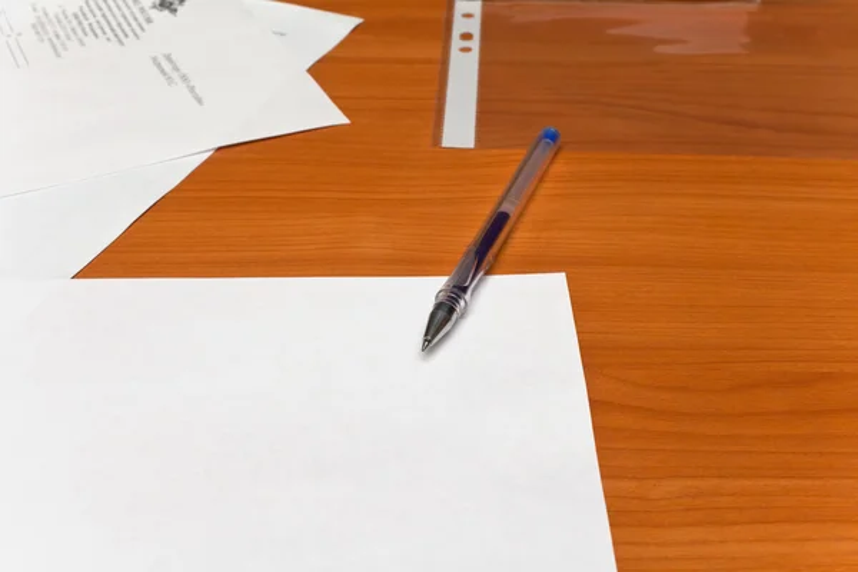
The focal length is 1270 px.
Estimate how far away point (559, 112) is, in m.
0.621
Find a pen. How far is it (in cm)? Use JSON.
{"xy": [491, 239], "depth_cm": 53.6}
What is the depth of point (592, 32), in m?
0.681
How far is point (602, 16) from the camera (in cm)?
69.6
